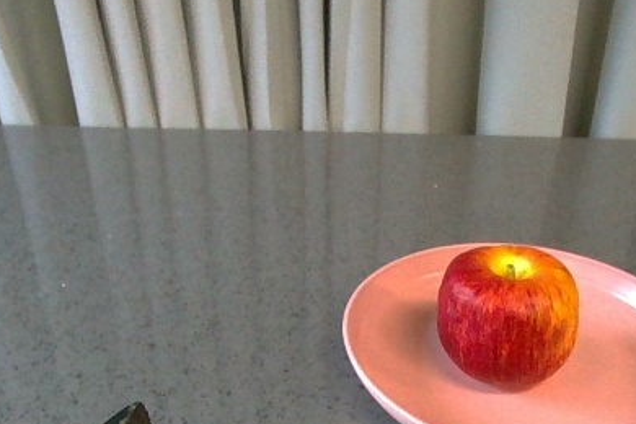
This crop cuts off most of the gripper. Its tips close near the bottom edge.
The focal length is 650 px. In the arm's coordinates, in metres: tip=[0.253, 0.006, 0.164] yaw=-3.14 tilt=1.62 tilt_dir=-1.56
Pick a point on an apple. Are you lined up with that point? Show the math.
Apple: at (509, 315)
Spot straight below the gripper: below the image
Error right in the image ≈ 0.064 m
Error up in the image ≈ 0.177 m
Image right, in the arm's axes = (cos(yaw), sin(yaw)) = (cos(-3.14), sin(-3.14)) = (-1.000, -0.002)
Image up, in the arm's axes = (-sin(yaw), cos(yaw)) = (0.002, -1.000)
Move = error right · image right + error up · image up = 0.064 · (-1.000, -0.002) + 0.177 · (0.002, -1.000) = (-0.064, -0.177) m
New position = tip + move = (0.253, 0.006) + (-0.064, -0.177) = (0.189, -0.171) m
Length of the move = √((-0.064)² + (-0.177)²) = 0.188 m
Lined up (within 0.02 m)? 0.188 ≥ 0.02, so no
